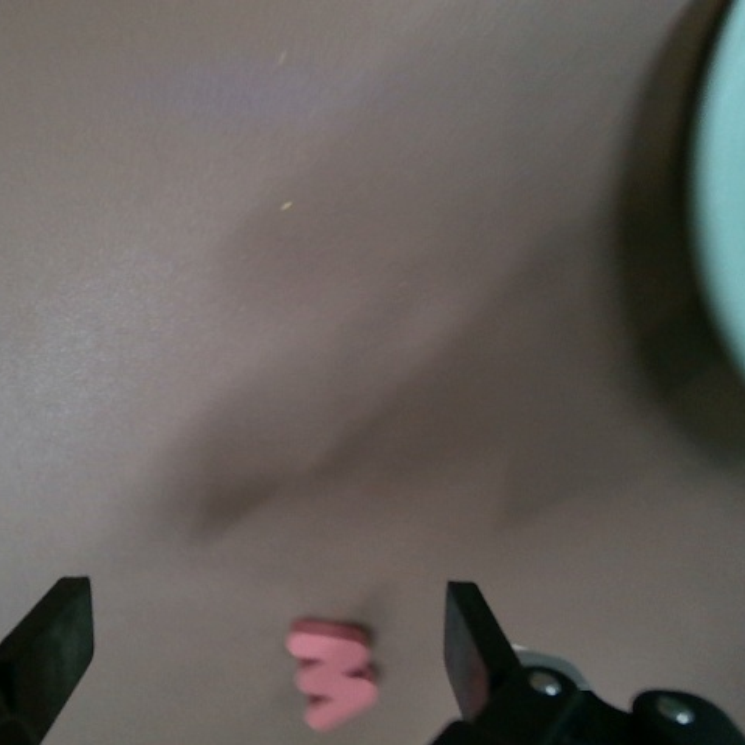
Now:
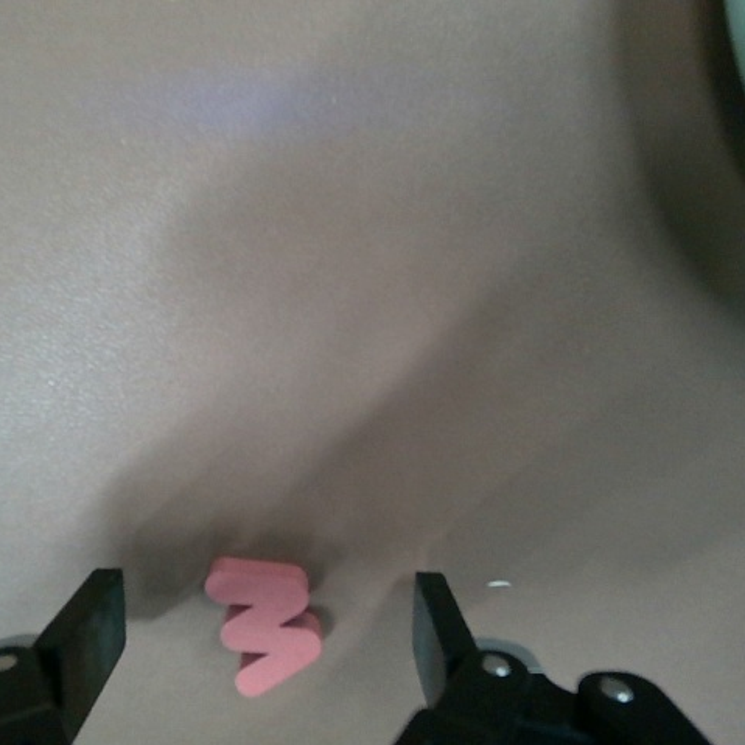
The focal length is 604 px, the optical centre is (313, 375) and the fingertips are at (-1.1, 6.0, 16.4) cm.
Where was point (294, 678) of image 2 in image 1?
[355, 718]
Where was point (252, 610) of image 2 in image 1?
[320, 663]
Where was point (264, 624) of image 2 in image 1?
[329, 674]
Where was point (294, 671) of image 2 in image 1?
[354, 712]
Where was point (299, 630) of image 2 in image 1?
[358, 680]
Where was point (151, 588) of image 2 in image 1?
[239, 643]
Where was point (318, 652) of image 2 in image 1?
[374, 698]
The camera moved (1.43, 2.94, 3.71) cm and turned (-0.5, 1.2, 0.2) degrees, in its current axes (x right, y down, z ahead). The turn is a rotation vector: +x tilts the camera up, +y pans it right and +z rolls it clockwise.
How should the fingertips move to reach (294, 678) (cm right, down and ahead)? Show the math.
In image 1: (355, 718)
Lens distortion: small
Corrected for the turn = (355, 718) rotated by (0.5, -1.2, -0.2) degrees = (343, 711)
Shift in x = 343 − 294 = 49 px
Pixels from centre = 343 − 313 = 30 px
Depth = (focal length × move right − pixels from centre × move ahead) / shift = (604 × 1.43 − 30 × 3.71) / 49 = (863.72 − 111.3) / 49 = 752.42 / 49 = 15.4 cm
Right of the camera = (x − centre x) × depth / focal length = (294 − 313) × 15.4 / 604 = -0.5 cm
Down from the camera = (y − centre y) × depth / focal length = (678 − 375) × 15.4 / 604 = 7.7 cm
From the fingertips = (right, down, depth) − fingertips = (-0.5, 7.7, 15.4) − (-1.1, 6.0, 16.4) = (0.6, 1.7, -1.0) cm
Would closing now pinch that exact spot? maybe
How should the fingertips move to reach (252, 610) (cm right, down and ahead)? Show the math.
In image 1: (320, 663)
Lens distortion: small
Corrected for the turn = (320, 663) rotated by (0.5, -1.2, -0.2) degrees = (308, 657)
Shift in x = 308 − 252 = 56 px
Pixels from centre = 308 − 313 = -5 px
Depth = (focal length × move right − pixels from centre × move ahead) / shift = (604 × 1.43 − (-5) × 3.71) / 56 = (863.72 − (-18.55)) / 56 = 882.27 / 56 = 15.8 cm
Right of the camera = (x − centre x) × depth / focal length = (252 − 313) × 15.8 / 604 = -1.6 cm
Down from the camera = (y − centre y) × depth / focal length = (610 − 375) × 15.8 / 604 = 6.1 cm
From the fingertips = (right, down, depth) − fingertips = (-1.6, 6.1, 15.8) − (-1.1, 6.0, 16.4) = (-0.5, 0.1, -0.6) cm
Would closing now pinch that exact spot? yes
